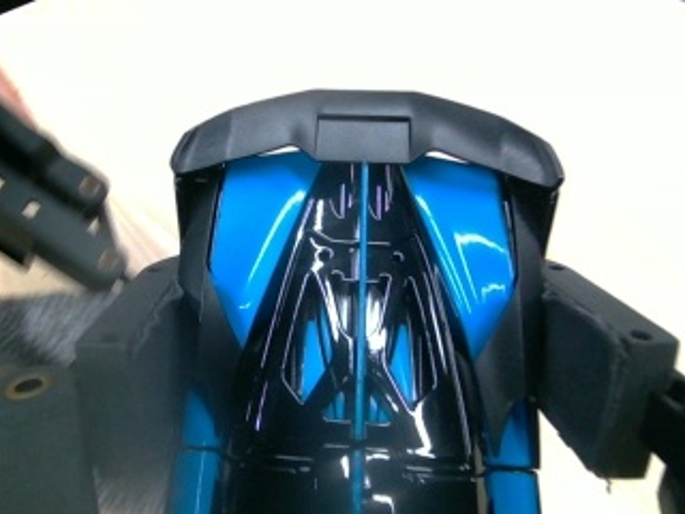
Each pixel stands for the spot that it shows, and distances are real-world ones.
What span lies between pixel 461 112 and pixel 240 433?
64 millimetres

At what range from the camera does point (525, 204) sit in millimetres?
80

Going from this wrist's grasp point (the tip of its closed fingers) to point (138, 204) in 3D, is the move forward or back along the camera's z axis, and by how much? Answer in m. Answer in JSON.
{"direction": "forward", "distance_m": 0.131}

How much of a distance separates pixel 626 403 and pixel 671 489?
1.2 centimetres

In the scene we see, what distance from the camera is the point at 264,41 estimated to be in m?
0.316

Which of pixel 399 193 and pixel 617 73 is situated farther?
pixel 617 73

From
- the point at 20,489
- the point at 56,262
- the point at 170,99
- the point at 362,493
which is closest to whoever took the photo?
the point at 20,489

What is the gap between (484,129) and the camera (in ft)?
0.263

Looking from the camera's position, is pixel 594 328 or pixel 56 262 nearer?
pixel 594 328

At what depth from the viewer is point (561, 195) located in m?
0.244

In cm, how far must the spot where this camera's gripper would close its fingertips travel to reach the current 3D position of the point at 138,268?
15.0

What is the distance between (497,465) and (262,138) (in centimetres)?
6.3

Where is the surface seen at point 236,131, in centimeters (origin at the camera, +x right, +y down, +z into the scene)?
(-1.9, -2.2, 8.0)

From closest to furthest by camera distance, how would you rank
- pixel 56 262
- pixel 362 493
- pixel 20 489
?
pixel 20 489 < pixel 362 493 < pixel 56 262

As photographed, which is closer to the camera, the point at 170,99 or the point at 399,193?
the point at 399,193

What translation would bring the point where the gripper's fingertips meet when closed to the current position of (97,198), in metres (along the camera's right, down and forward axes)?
(-0.070, -0.023, 0.014)

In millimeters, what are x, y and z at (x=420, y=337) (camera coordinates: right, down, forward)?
(12, 13, 74)

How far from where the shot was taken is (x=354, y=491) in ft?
0.226

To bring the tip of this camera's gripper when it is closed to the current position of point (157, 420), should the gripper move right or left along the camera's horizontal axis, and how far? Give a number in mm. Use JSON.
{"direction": "left", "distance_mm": 29}

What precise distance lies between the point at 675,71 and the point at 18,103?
338 mm

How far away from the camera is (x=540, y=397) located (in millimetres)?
82

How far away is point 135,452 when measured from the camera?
0.065 m

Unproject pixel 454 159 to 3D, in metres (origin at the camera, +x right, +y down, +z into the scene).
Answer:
(0.019, -0.017, 0.081)

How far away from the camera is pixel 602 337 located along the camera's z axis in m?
0.068

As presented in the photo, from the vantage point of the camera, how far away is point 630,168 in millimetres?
252

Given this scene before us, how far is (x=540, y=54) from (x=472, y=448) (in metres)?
0.297

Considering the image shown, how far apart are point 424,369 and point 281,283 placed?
0.026 meters
